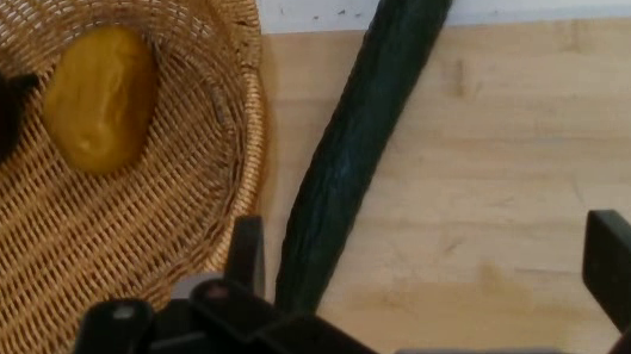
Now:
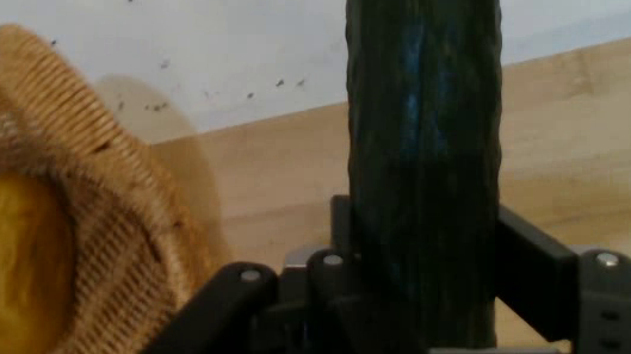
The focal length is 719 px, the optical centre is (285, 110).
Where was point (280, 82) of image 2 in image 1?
[342, 12]
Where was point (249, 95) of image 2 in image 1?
[315, 17]
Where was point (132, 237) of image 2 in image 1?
[202, 101]
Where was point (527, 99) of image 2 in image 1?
[531, 49]
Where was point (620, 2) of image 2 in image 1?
out of view
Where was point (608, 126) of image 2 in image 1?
[586, 78]
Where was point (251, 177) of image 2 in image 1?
[305, 73]
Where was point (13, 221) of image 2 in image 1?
[123, 58]
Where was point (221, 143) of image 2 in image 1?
[287, 45]
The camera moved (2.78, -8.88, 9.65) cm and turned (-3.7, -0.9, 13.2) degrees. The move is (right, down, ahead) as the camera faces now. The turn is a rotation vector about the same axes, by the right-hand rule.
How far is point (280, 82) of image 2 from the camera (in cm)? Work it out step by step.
Match in image 1: (342, 12)
Lens distortion: small
Corrected for the turn = (342, 12) rotated by (3.7, 0.9, -13.2) degrees = (324, -47)
Parallax in y = -47 - 82 = -129 px
Pixels from centre = -47 - 110 = -157 px
Depth = (focal length · move down - pixels from centre · move ahead) / parallax = (719 · (-8.88) - (-157) · 9.65) / (-129) = (-6384.72 - (-1515.05)) / (-129) = -4869.67 / (-129) = 37.7 cm
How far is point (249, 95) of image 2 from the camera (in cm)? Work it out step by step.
Match in image 1: (315, 17)
Lens distortion: small
Corrected for the turn = (315, 17) rotated by (3.7, 0.9, -13.2) degrees = (299, -36)
Parallax in y = -36 - 95 = -131 px
Pixels from centre = -36 - 110 = -146 px
Depth = (focal length · move down - pixels from centre · move ahead) / parallax = (719 · (-8.88) - (-146) · 9.65) / (-131) = (-6384.72 - (-1408.9)) / (-131) = -4975.82 / (-131) = 38.0 cm
